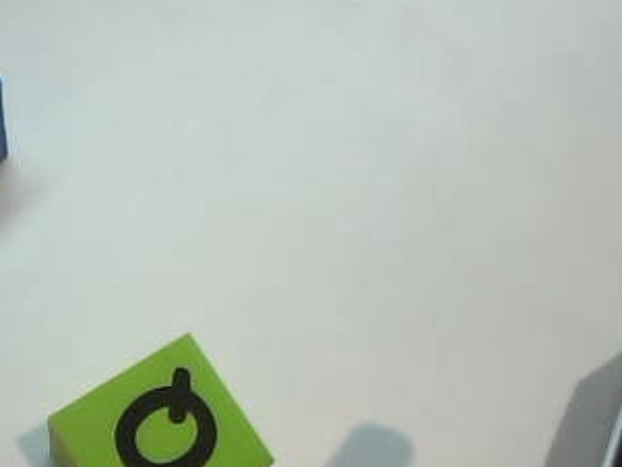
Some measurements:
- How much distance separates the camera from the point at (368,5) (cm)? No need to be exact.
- Somewhere near 43 centimetres.
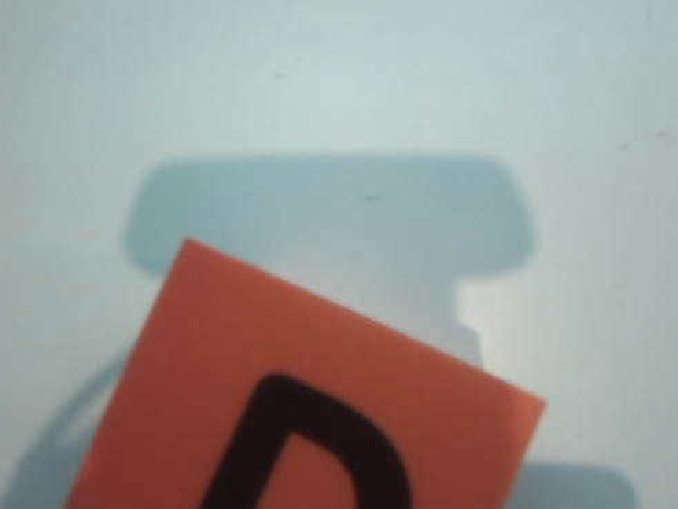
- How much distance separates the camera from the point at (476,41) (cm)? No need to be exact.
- Somewhere near 13 centimetres.
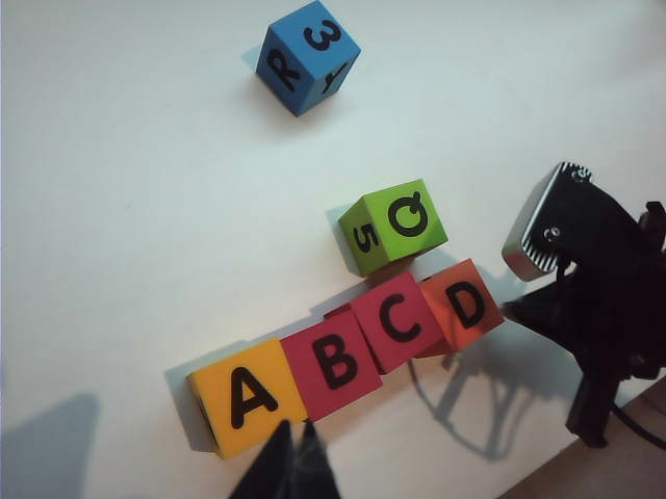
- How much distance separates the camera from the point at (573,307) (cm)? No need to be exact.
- Somewhere near 28 centimetres.
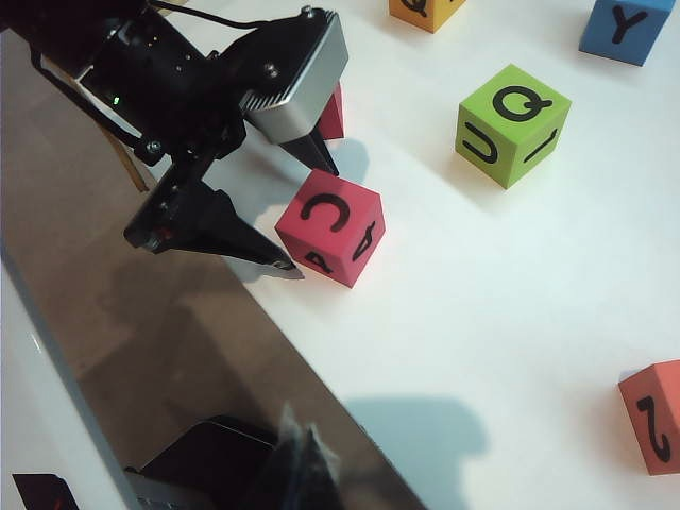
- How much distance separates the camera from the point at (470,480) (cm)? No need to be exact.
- Somewhere near 27 centimetres.
